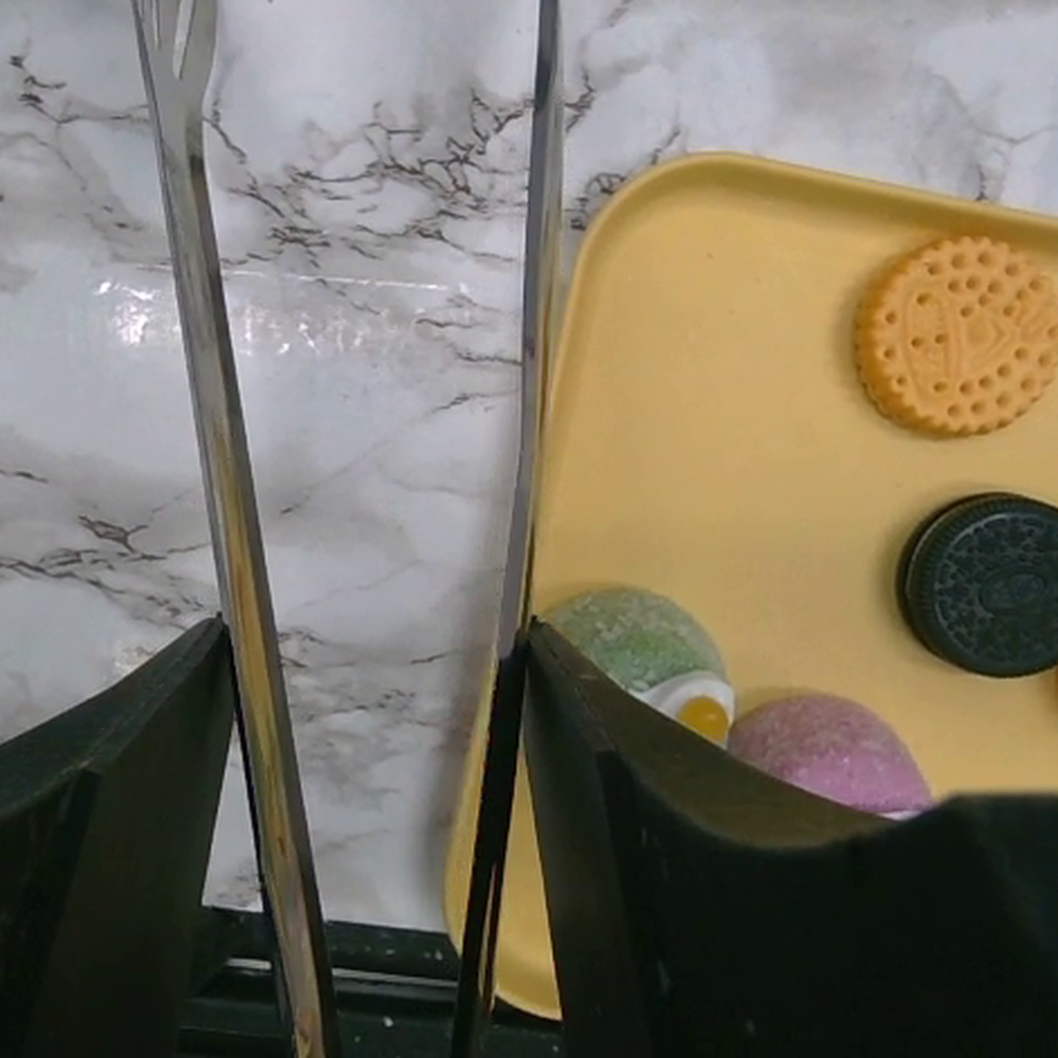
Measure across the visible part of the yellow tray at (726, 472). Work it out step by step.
Physical size: about 12.7 cm
Edge pixels: (829, 691), (876, 185)
Size in the image = sqrt((876 - 829)^2 + (691 - 185)^2) = 508 px
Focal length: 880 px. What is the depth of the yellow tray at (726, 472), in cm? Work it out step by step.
Distance = focal length * physical size / size in the image = 880 * 12.7 / 508 = 22.0 cm
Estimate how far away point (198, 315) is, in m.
0.228
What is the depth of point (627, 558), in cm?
22.8
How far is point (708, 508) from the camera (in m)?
0.226
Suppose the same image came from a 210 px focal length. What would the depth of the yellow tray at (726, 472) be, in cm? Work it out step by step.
Distance = focal length * physical size / size in the image = 210 * 12.7 / 508 = 5.2 cm
